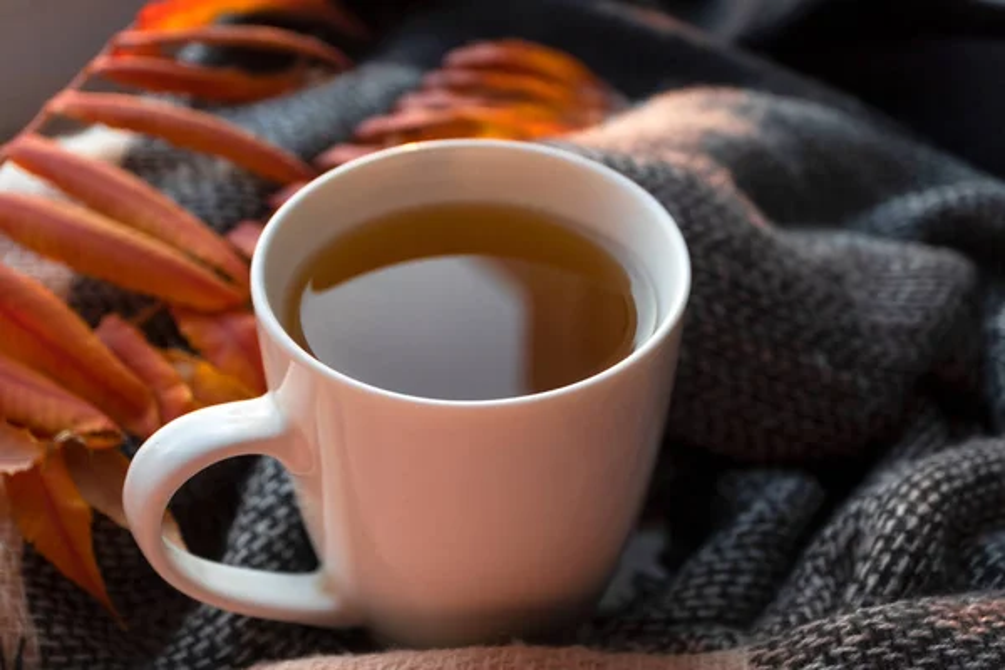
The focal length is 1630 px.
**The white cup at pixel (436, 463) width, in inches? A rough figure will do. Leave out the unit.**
4

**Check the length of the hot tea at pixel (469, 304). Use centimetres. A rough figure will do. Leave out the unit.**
8

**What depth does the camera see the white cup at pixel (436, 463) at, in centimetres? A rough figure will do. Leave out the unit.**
29

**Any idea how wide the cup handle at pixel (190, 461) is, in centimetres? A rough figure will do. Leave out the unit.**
4

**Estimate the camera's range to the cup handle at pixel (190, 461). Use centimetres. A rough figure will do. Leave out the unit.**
30

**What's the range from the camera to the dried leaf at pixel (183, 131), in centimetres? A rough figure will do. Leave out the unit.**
40

